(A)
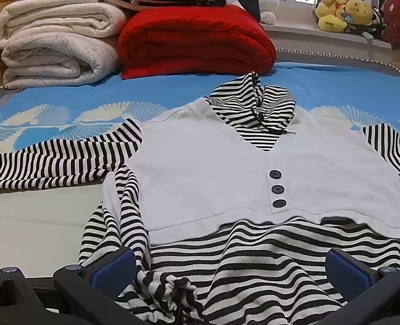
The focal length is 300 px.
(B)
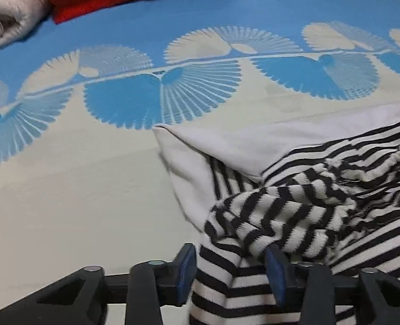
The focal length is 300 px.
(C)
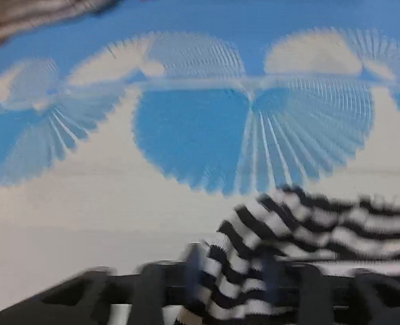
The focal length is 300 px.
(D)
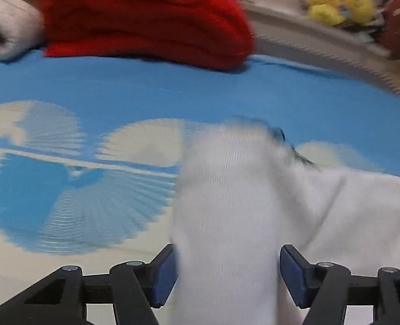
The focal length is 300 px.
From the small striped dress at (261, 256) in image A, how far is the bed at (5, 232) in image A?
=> 39.0 cm
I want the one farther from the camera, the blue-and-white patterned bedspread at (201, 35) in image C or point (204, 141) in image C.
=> The blue-and-white patterned bedspread at (201, 35) in image C
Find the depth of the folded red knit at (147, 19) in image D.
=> 67.2 cm
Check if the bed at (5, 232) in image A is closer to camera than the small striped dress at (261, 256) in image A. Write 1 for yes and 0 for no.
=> 0
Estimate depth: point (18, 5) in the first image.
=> 95.2 cm
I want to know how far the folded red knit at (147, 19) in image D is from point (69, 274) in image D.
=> 71.2 cm
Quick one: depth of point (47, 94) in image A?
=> 96.9 cm
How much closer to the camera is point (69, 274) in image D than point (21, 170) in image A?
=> 43.0 cm
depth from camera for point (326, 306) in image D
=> 6.8 cm
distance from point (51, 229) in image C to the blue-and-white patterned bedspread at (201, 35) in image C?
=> 35.3 cm
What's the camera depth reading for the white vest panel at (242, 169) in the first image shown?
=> 49.5 cm
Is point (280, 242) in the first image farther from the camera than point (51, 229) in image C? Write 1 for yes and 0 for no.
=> 1
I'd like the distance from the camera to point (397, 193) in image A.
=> 40.9 cm
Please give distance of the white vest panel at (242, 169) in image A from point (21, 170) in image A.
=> 44.1 cm
